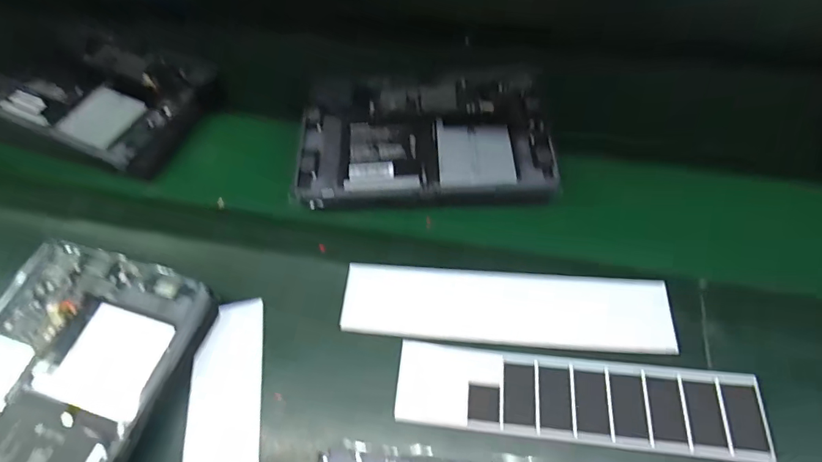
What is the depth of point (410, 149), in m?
0.472
